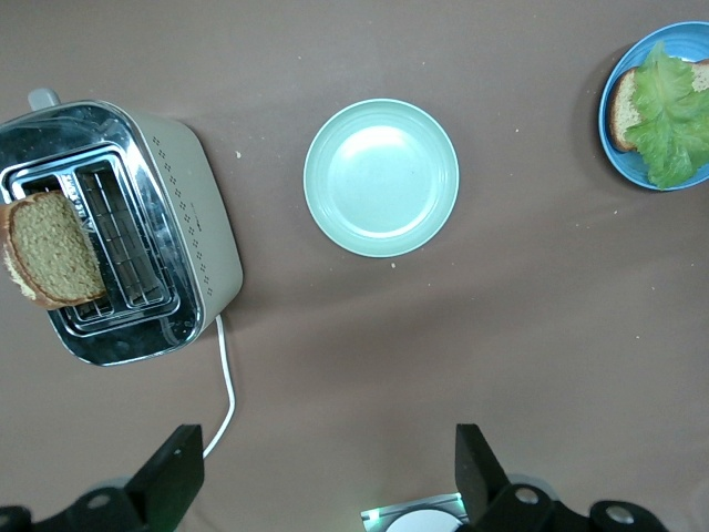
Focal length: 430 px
Input: The toaster would end up on which side, right or left, if the picture were turned through 180°?
Output: Right.
Input: Pushing the toaster from its left side in the image, would it travel toward the edge or the middle of the photo?
Output: The middle.
